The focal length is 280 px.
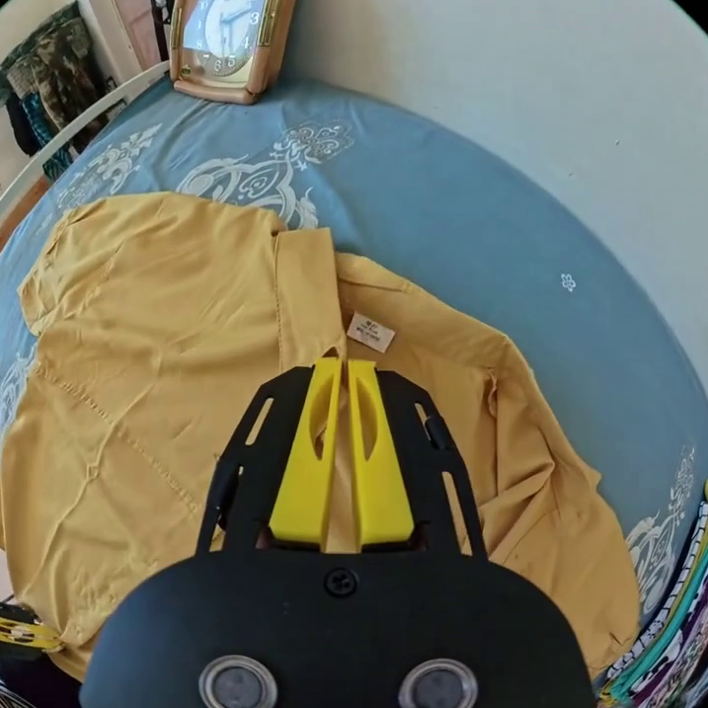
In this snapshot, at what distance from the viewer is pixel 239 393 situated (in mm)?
236

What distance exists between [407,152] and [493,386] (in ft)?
1.094

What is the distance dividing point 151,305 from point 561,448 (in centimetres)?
44.5

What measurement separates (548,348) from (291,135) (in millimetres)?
451

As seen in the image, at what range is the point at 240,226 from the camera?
0.281 metres

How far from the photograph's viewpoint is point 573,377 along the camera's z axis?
0.818ft

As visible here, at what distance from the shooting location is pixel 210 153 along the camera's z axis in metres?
0.337

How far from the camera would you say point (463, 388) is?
23.7 centimetres

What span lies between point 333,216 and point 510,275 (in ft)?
0.691

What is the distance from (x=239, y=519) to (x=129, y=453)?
26.3cm

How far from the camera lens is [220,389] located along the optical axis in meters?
0.237

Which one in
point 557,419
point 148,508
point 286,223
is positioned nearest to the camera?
point 148,508

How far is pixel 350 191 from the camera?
12.07 inches

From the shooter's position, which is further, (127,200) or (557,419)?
(127,200)

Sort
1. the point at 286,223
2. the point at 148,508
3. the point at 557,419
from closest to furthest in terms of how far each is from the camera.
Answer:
the point at 148,508, the point at 557,419, the point at 286,223

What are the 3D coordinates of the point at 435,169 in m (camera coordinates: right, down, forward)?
(0.113, -0.252, 0.323)

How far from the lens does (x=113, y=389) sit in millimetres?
231

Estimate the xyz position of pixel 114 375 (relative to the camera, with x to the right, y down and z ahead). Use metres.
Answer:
(-0.264, 0.021, 0.235)

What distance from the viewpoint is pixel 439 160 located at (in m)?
0.329

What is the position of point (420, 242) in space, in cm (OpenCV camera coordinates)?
(7.3, -12.2, 28.7)

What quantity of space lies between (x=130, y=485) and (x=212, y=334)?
182 millimetres

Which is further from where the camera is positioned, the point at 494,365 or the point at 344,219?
the point at 344,219

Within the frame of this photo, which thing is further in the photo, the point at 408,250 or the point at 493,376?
the point at 408,250
